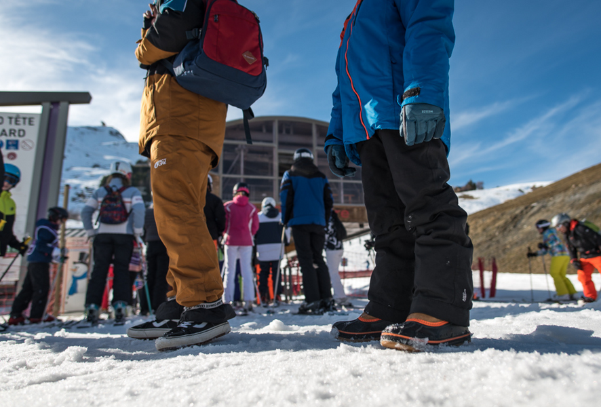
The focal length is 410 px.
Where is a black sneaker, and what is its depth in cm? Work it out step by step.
Location: (422, 335)
Edges: (380, 338), (471, 333)
Size in the image = sqrt((471 - 380)^2 + (338 - 333)^2) = 91 px
Real size: about 32.0 cm
Depth = focal length * real size / size in the image = 410 * 32.0 / 91 = 144.2 cm
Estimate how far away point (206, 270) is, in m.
1.909
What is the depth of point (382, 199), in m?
1.840
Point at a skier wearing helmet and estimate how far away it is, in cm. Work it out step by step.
Location: (308, 227)
Edges: (300, 148), (317, 313)
Size in the image = sqrt((317 - 300)^2 + (313 - 148)^2) = 166 px
Real size: about 167.2 cm
Depth = focal length * real size / size in the image = 410 * 167.2 / 166 = 413.0 cm
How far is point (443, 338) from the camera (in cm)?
142.2
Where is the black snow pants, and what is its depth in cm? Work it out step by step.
Location: (414, 231)
Edges: (394, 131), (432, 315)
Size in the image = sqrt((432 - 394)^2 + (315 - 131)^2) = 188 px
Real size: about 74.8 cm
Depth = focal length * real size / size in the image = 410 * 74.8 / 188 = 163.1 cm
